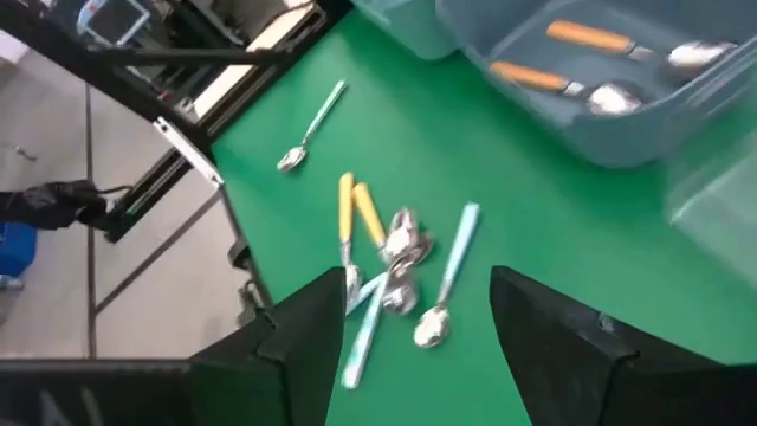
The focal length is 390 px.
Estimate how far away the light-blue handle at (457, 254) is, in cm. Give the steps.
Actual size ≈ 10.8 cm
Edge pixels: (444, 300), (474, 203)
Size in pixels = √((474 - 444)² + (300 - 203)²) = 102 px
Depth = focal length × actual size / size in pixels = 390 × 10.8 / 102 = 41.3 cm
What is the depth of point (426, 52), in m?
0.517
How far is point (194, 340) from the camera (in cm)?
171.2
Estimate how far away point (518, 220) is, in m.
0.394
